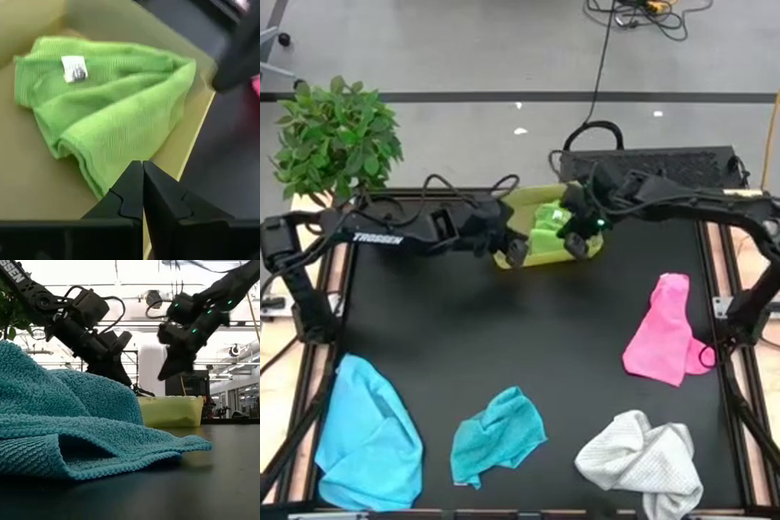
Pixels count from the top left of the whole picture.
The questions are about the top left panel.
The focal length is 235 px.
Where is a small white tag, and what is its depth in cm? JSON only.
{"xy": [74, 68], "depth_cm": 22.2}
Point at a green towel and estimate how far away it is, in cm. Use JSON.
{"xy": [105, 97], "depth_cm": 21.2}
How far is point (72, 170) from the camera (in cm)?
21.2
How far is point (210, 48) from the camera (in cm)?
40.1
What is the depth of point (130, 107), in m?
0.192
